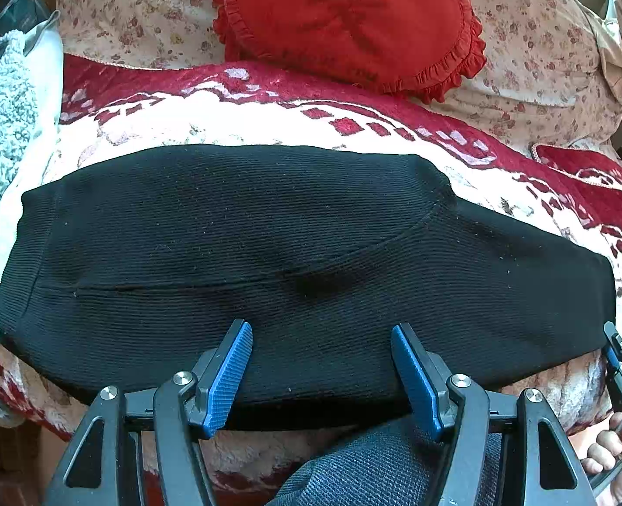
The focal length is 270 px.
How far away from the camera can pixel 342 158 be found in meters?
0.151

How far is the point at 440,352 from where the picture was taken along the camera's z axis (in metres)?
0.116

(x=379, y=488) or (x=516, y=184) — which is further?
(x=516, y=184)

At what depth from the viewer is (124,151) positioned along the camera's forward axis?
0.560 feet

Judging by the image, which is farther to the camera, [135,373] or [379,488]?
[135,373]

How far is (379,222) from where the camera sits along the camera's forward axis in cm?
13.3

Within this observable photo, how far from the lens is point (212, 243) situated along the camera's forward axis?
0.395ft

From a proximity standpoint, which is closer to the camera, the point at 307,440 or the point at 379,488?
the point at 379,488

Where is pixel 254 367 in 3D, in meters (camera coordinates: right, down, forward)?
(-0.024, 0.048, 0.104)

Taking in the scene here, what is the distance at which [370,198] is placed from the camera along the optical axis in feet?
0.450

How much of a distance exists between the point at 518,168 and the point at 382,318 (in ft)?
1.048

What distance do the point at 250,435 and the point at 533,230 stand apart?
256mm

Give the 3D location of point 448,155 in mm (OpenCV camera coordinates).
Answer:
(136, -99, 230)

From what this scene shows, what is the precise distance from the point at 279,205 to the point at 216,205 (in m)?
0.032

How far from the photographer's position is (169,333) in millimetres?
104

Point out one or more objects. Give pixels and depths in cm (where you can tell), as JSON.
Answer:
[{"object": "fleece blanket", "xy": [202, 122], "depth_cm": 18.9}, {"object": "black knit pants", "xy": [281, 249], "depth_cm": 12.2}, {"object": "floral backrest", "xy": [534, 65]}, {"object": "grey fluffy cloth", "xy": [1, 122]}, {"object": "red ruffled cushion", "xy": [350, 26]}]

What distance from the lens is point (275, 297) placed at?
0.119 m

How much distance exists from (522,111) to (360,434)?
64.9 centimetres
